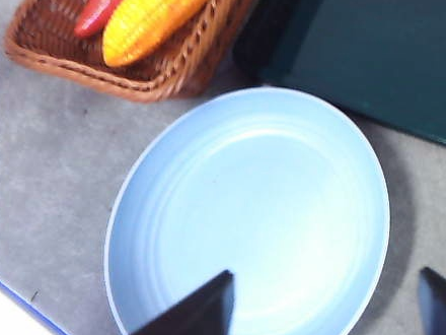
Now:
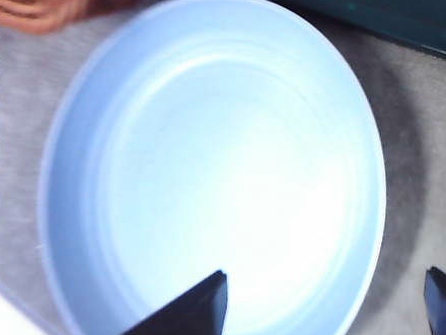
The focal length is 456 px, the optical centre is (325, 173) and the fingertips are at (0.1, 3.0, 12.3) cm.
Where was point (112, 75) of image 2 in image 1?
[183, 138]
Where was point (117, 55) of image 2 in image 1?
[189, 124]
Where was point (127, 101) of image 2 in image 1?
[191, 158]
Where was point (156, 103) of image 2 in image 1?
[212, 162]
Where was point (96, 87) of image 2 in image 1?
[169, 146]
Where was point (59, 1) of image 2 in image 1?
[164, 82]
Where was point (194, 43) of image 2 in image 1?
[248, 121]
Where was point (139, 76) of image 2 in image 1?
[204, 141]
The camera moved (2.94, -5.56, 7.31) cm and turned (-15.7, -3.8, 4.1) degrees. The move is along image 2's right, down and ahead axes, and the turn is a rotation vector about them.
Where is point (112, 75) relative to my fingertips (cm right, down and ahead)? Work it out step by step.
Same point in image 1: (183, 138)
Lens distortion: small
With the camera's turn undone = (183, 138) rotated by (15.7, 3.8, -4.1) degrees = (202, 18)
Disparity in x = 202 - 112 = 90 px
Pixels from centre = 202 - 325 = -123 px
Depth = (focal length · move right - pixels from centre · move ahead) / disparity = (456 · 2.94 - (-123) · 7.31) / 90 = (1340.64 - (-899.13)) / 90 = 2239.77 / 90 = 24.9 cm
Right of the camera = (x - centre x) · depth / focal length = (112 - 325) · 24.9 / 456 = -11.6 cm
Down from the camera = (y - centre y) · depth / focal length = (75 - 173) · 24.9 / 456 = -5.4 cm
Offset = (right, down, depth) - fingertips = (-11.6, -5.4, 24.9) - (0.1, 3.0, 12.3) = (-11.7, -8.4, 12.6) cm
If I closed now, would that point be between the fingertips? no
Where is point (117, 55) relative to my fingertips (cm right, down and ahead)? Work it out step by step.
Same point in image 1: (189, 124)
Lens distortion: small
With the camera's turn undone = (189, 124) rotated by (15.7, 3.8, -4.1) degrees = (206, 2)
Disparity in x = 206 - 117 = 89 px
Pixels from centre = 206 - 325 = -119 px
Depth = (focal length · move right - pixels from centre · move ahead) / disparity = (456 · 2.94 - (-119) · 7.31) / 89 = (1340.64 - (-869.89)) / 89 = 2210.53 / 89 = 24.8 cm
Right of the camera = (x - centre x) · depth / focal length = (117 - 325) · 24.8 / 456 = -11.3 cm
Down from the camera = (y - centre y) · depth / focal length = (55 - 173) · 24.8 / 456 = -6.4 cm
Offset = (right, down, depth) - fingertips = (-11.3, -6.4, 24.8) - (0.1, 3.0, 12.3) = (-11.4, -9.4, 12.5) cm
If I closed now, would that point be between the fingertips? no
